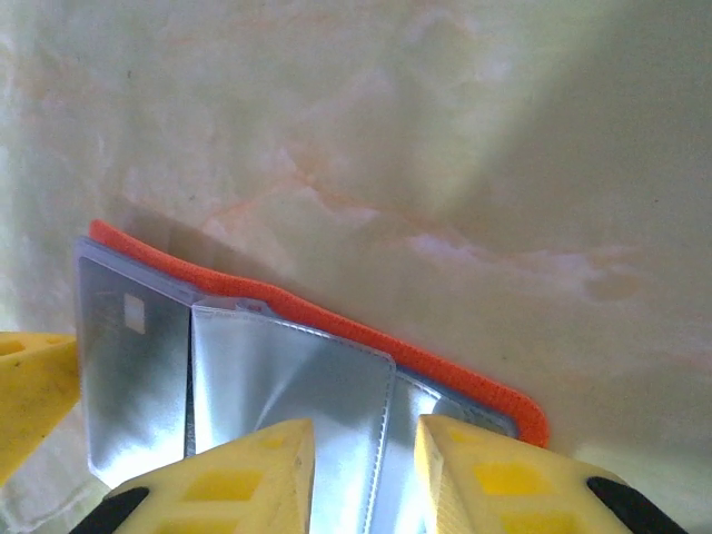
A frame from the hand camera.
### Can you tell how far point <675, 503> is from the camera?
In camera coordinates, point <675, 503> has a depth of 7.4 cm.

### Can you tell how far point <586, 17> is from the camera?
In camera coordinates, point <586, 17> has a depth of 6.7 cm.

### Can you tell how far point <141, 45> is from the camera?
In camera coordinates, point <141, 45> has a depth of 12.4 cm.

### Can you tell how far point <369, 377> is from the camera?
In camera coordinates, point <369, 377> has a depth of 9.7 cm.

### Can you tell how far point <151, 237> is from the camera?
In camera coordinates, point <151, 237> has a depth of 13.9 cm.

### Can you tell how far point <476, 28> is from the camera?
In camera coordinates, point <476, 28> has a depth of 7.6 cm.

